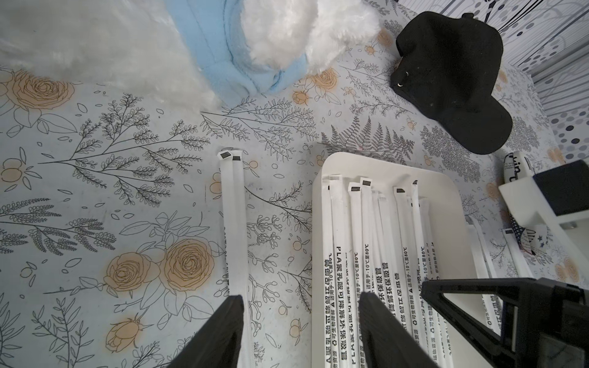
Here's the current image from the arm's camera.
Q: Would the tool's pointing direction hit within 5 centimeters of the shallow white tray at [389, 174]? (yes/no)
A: no
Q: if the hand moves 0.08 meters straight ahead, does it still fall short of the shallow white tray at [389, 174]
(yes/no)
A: yes
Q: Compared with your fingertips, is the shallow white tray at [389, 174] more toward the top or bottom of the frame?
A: top
